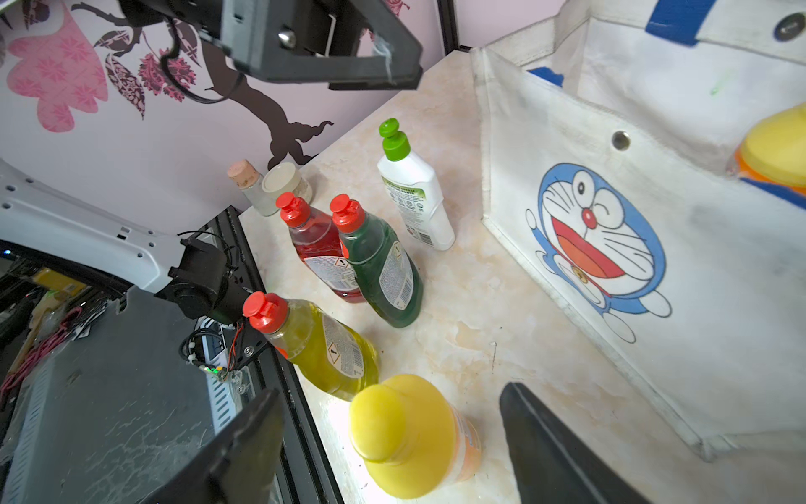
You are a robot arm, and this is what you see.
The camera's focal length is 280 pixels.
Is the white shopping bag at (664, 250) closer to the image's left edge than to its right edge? no
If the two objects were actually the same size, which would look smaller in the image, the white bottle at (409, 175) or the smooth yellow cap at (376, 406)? the white bottle
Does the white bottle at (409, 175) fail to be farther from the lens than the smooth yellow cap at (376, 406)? no
